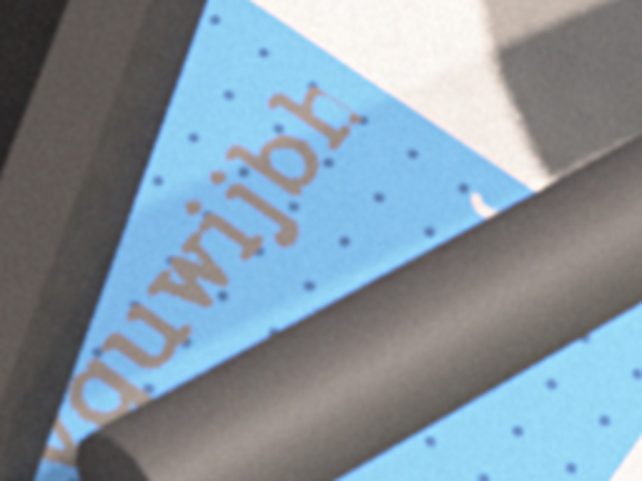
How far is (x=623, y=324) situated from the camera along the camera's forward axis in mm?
505

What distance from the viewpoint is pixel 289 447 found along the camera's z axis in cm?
35.7

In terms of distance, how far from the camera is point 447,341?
1.219 feet

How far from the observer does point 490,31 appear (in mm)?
527
